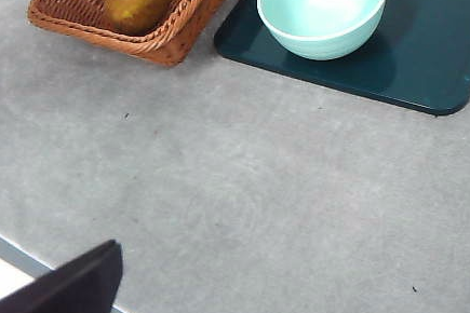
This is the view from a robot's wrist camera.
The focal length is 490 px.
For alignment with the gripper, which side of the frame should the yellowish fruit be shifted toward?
right
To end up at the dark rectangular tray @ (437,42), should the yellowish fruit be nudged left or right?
right
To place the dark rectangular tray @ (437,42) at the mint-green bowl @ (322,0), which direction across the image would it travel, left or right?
left
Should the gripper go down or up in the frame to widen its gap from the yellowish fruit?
down
